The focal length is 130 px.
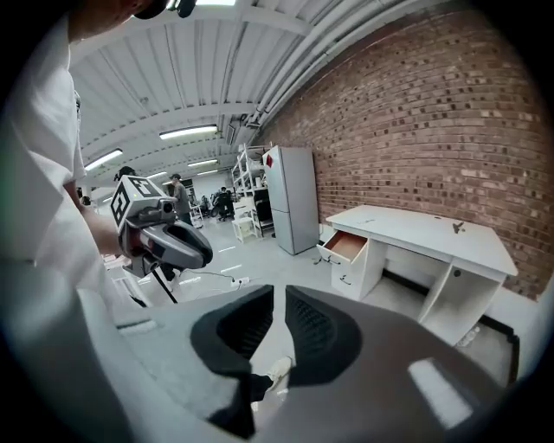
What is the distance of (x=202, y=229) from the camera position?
413.5 centimetres

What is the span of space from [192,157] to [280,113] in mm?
4160

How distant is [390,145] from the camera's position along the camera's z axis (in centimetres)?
85.4

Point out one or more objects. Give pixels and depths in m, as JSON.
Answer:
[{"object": "drawer", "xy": [346, 244], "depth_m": 1.018}]

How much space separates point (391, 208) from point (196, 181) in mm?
5530

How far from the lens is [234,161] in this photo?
486.8 cm

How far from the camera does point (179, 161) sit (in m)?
4.31

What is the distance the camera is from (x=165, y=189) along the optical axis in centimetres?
485.4

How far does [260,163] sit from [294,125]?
1249 millimetres

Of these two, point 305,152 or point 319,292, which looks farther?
point 305,152

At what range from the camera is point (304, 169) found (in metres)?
1.72

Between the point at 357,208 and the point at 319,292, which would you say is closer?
the point at 319,292

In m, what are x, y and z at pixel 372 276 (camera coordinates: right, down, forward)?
(0.857, 0.495, 0.976)

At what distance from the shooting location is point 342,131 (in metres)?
1.25

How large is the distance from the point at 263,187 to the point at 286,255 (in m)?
1.73

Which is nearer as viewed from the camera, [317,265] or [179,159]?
[317,265]

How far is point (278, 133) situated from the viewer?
247.2 centimetres

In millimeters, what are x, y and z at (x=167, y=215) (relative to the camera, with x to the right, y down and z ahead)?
(-191, -10, 188)
